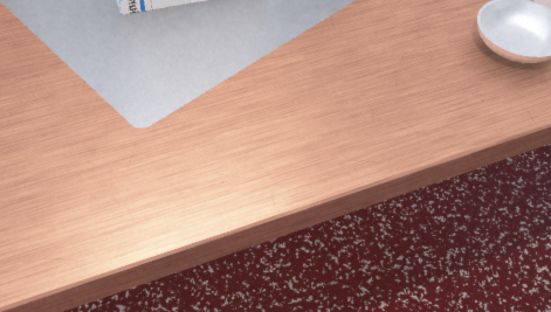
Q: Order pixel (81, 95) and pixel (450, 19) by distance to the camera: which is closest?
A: Pixel (81, 95)
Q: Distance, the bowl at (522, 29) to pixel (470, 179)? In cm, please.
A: 77.2cm
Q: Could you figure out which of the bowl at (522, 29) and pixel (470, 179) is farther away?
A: Pixel (470, 179)
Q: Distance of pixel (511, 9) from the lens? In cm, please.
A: 64.0cm
